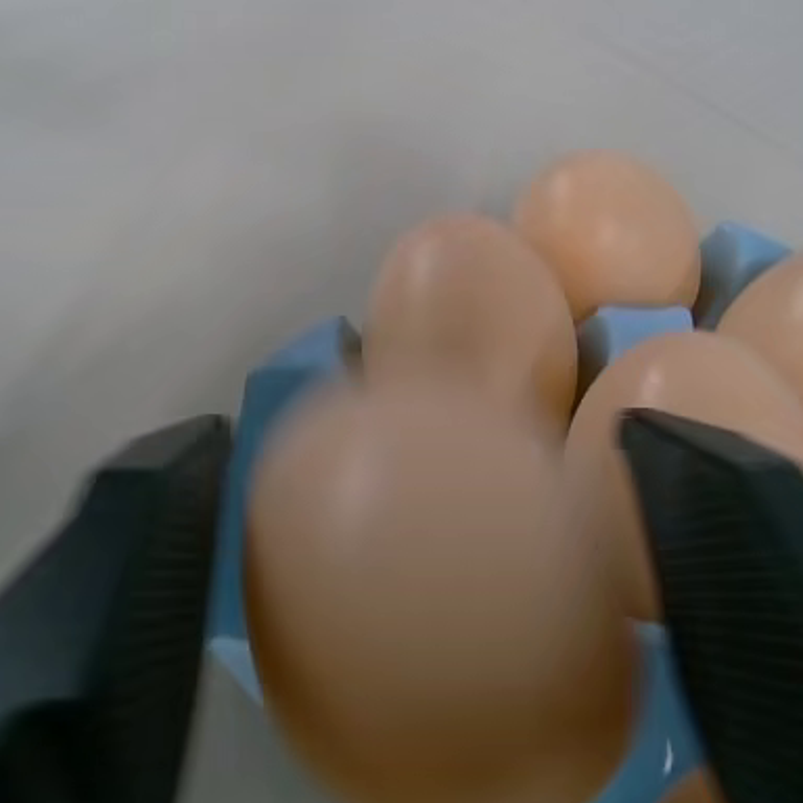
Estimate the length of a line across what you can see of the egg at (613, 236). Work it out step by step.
Real size: about 3.7 cm
Endpoints: (565, 159), (658, 306)
Apparent size = sqrt((658 - 565)^2 + (306 - 159)^2) = 174 px
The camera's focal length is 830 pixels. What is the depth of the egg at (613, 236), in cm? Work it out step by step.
Depth = focal length * real size / apparent size = 830 * 3.7 / 174 = 17.6 cm
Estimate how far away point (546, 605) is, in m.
0.078
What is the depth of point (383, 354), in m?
0.148
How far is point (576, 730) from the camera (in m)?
0.075
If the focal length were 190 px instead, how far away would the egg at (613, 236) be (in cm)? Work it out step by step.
Depth = focal length * real size / apparent size = 190 * 3.7 / 174 = 4.0 cm
